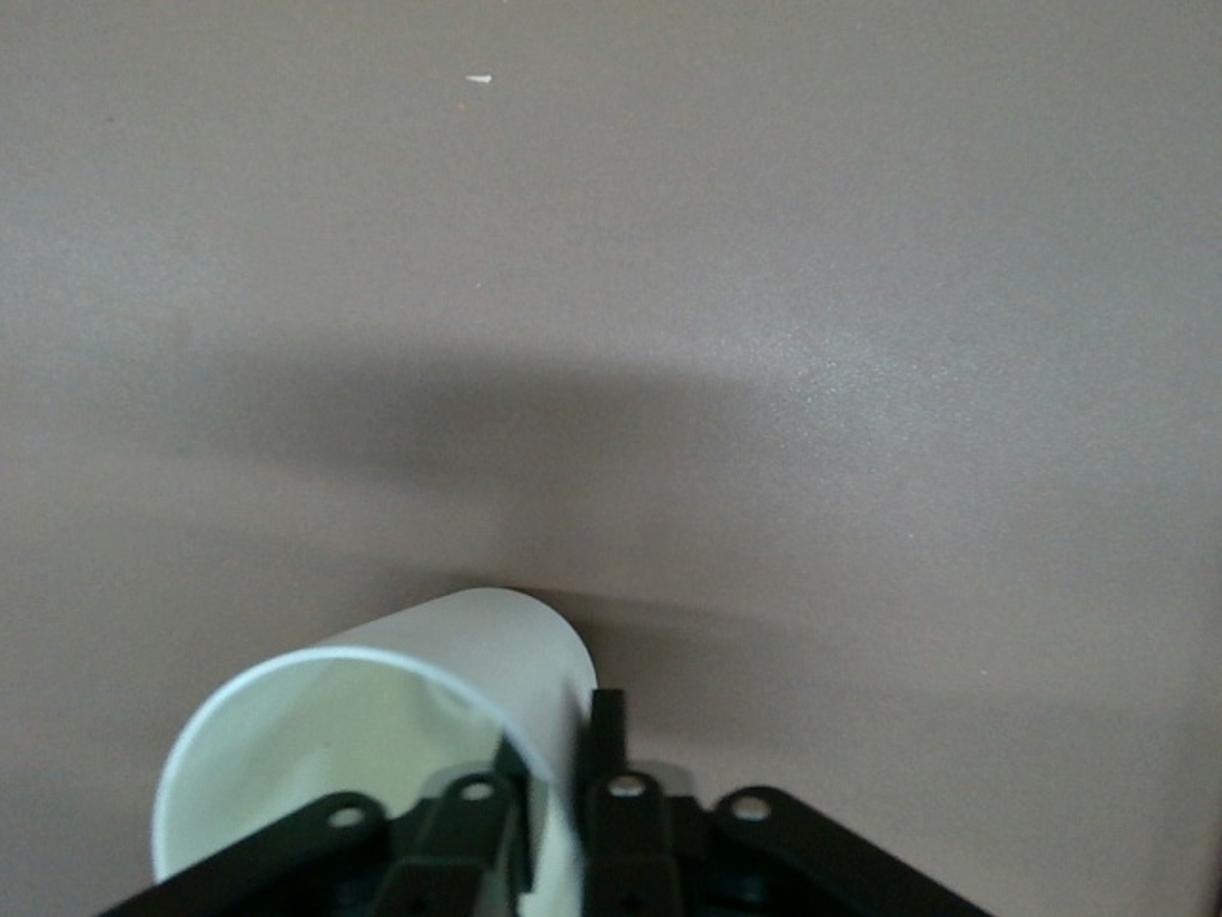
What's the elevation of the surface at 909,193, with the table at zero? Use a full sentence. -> Relative to the table, the height of the surface at 909,193 is 0 mm.
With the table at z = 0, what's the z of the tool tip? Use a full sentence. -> The tool tip's height over the table is 36 mm.
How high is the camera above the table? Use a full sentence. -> The lens's height over the table is 193 mm.
